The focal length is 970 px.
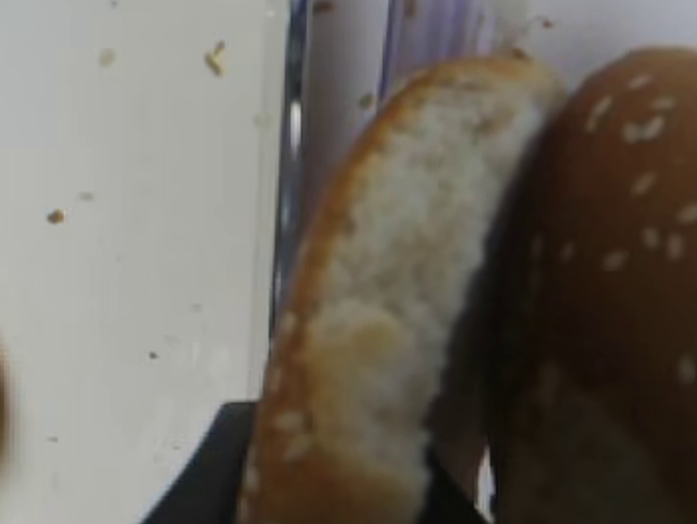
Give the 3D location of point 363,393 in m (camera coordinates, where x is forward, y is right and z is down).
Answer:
(0.082, 0.001, 0.011)

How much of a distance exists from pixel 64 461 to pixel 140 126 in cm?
8.2

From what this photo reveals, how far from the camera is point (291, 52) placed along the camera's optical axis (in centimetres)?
16.0

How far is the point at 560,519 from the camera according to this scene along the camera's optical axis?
10.9 centimetres

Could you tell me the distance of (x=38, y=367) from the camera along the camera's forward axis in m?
0.199

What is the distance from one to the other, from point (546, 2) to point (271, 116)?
49 mm

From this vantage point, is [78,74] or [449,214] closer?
[449,214]

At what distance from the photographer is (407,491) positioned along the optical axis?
3.27 inches

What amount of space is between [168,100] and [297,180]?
0.026 m

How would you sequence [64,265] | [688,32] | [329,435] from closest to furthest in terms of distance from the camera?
[329,435], [688,32], [64,265]

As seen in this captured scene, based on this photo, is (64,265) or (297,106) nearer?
(297,106)

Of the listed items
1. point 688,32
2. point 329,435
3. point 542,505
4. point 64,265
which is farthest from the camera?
point 64,265

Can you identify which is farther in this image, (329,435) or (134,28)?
(134,28)

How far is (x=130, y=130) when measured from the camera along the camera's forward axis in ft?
0.560

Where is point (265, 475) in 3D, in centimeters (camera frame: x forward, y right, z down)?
(8.1, -0.7, 1.8)

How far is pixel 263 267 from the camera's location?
0.181 metres

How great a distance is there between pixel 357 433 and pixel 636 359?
0.110 ft

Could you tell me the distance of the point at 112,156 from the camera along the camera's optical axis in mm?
173

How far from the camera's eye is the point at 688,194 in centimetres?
9.8

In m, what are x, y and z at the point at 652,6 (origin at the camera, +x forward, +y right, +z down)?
(0.149, 0.046, -0.039)

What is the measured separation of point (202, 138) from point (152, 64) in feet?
0.050

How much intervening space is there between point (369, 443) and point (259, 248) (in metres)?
0.101

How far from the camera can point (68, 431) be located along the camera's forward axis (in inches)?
8.14
